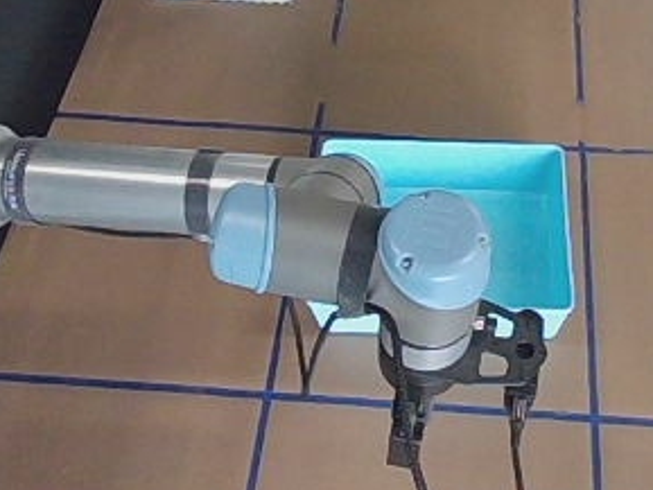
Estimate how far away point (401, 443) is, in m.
0.70
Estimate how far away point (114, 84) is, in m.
1.31
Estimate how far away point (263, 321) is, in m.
1.08
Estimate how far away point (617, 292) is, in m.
1.10
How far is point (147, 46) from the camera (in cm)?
135.4
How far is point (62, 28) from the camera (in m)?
1.50
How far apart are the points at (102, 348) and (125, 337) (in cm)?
3.0
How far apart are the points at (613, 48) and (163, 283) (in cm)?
77.9
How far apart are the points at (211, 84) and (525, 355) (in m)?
0.81
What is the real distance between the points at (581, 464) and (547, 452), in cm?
4.1
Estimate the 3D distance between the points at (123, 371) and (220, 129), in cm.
38.5
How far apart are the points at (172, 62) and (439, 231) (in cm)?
91.9
